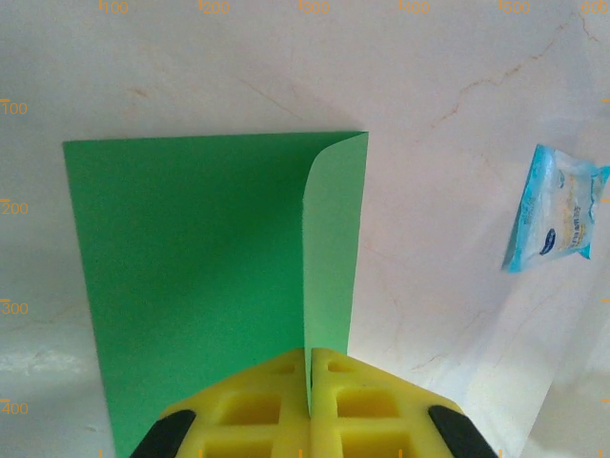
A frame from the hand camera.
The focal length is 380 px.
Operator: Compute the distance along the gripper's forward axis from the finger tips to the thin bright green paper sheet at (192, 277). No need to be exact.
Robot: 2 cm.
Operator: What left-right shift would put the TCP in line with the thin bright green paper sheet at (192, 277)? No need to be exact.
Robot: Left: 3 cm.
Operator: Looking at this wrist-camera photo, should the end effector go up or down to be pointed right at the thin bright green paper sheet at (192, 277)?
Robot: Up.
